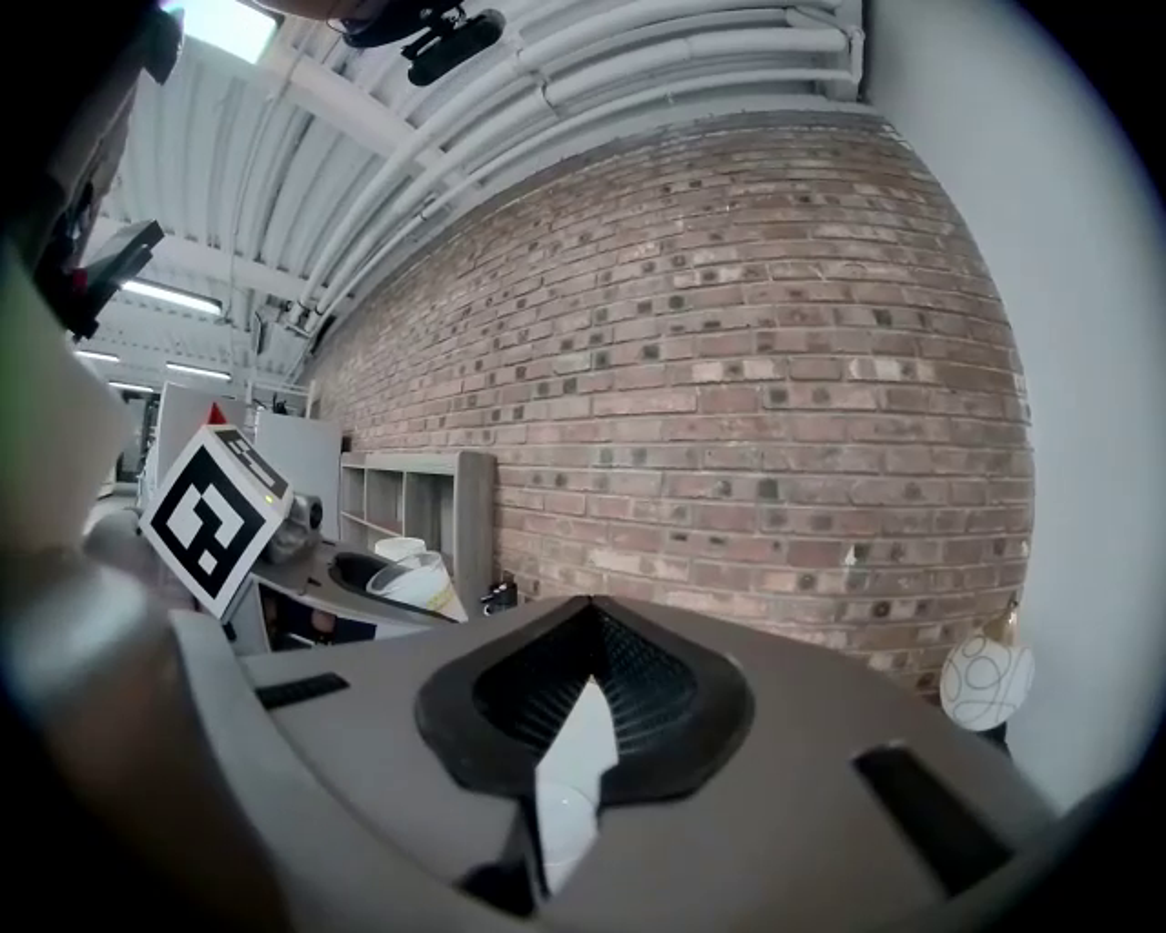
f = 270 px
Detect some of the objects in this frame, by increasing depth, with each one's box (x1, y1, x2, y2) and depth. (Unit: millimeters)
1. white bucket: [366, 552, 468, 621]; 148 mm
2. white bucket: [373, 538, 426, 561]; 505 mm
3. gray wooden shelf: [341, 452, 494, 618]; 833 mm

